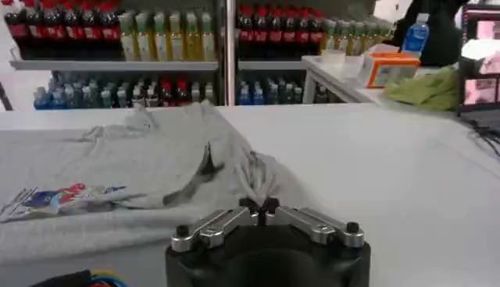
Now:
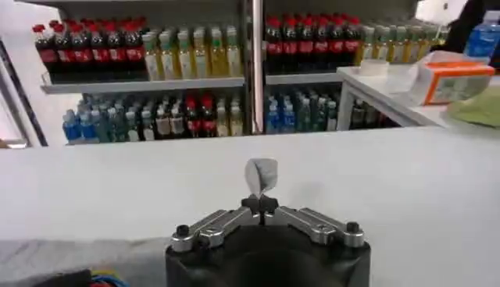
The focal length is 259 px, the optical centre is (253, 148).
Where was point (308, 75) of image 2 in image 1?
[277, 62]
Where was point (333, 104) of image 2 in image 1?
[299, 90]
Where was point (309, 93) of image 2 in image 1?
[278, 80]
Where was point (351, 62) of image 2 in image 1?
[315, 52]
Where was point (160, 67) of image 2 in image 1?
[136, 48]
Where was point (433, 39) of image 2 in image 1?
[386, 35]
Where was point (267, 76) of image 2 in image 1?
[239, 62]
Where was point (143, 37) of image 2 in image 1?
[119, 17]
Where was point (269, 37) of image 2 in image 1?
[241, 25]
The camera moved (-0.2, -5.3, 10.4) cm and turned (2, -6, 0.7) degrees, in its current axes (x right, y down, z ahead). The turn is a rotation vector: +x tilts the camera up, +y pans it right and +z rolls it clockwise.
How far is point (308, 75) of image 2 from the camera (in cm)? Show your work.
In image 1: (277, 62)
Lens distortion: small
Without the rotation = (277, 62) rotated by (-2, 6, -0.7) degrees = (303, 70)
Shift in x = 303 − 308 = -5 px, too small to triangulate
Estimated depth ≈ 117.1 cm
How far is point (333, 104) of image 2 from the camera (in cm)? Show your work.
In image 1: (299, 90)
Lens distortion: small
Without the rotation = (299, 90) rotated by (-2, 6, -0.7) degrees = (326, 97)
Shift in x = 326 − 333 = -7 px, too small to triangulate
Estimated depth ≈ 127.1 cm
